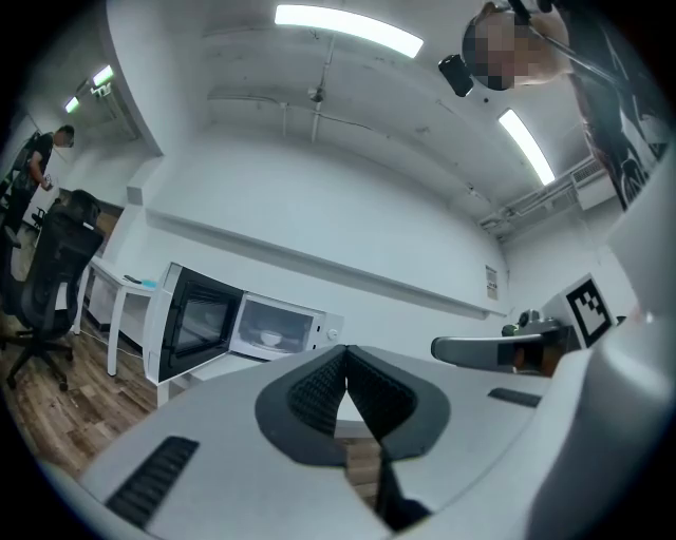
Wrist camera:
- Estimate depth: the spot at (477, 300).
(A) 2.89 m
(B) 1.92 m
- (B)
- Distance of the spot at (202, 249) from the lens?
(A) 0.65 m
(B) 1.29 m
(C) 0.33 m
(D) 0.17 m
- (B)
- Along the optical axis, what's the offset from the spot at (283, 248) to the spot at (475, 331)?
(A) 0.22 m
(B) 0.48 m
(C) 0.71 m
(D) 0.32 m
- (B)
- Looking at this photo, what's the depth of the spot at (380, 320)?
(A) 0.83 m
(B) 1.57 m
(C) 0.44 m
- (B)
- Measured from the camera, is the spot at (470, 213) farther than the spot at (220, 274)?
(A) No
(B) Yes
- (B)
- How far from the spot at (475, 331) is the spot at (380, 320)?
(A) 0.98 m
(B) 1.74 m
(C) 3.08 m
(D) 0.55 m
- (B)
